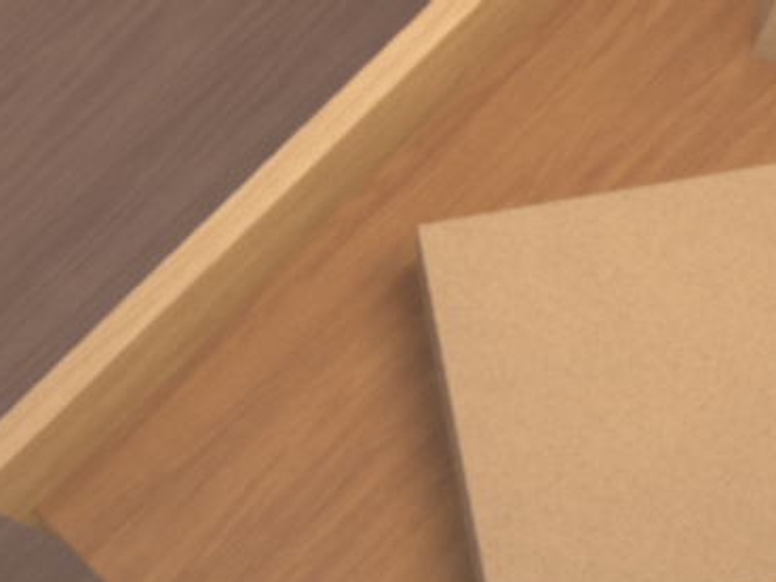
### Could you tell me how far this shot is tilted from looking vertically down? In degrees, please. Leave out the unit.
16

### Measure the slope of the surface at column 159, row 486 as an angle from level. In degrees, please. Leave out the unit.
0

